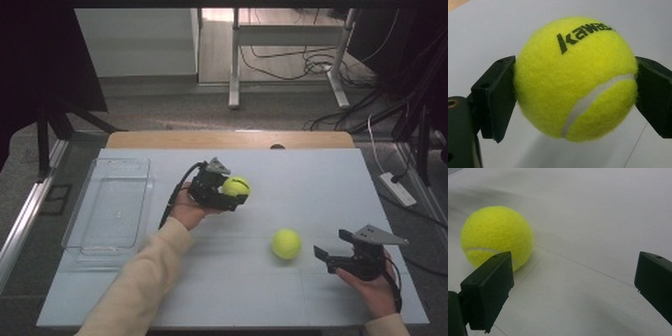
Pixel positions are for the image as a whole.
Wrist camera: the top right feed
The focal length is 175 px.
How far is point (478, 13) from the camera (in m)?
0.254
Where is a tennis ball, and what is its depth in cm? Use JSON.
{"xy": [575, 78], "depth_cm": 6.1}
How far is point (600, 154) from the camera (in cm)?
17.1
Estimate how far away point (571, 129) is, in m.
0.070
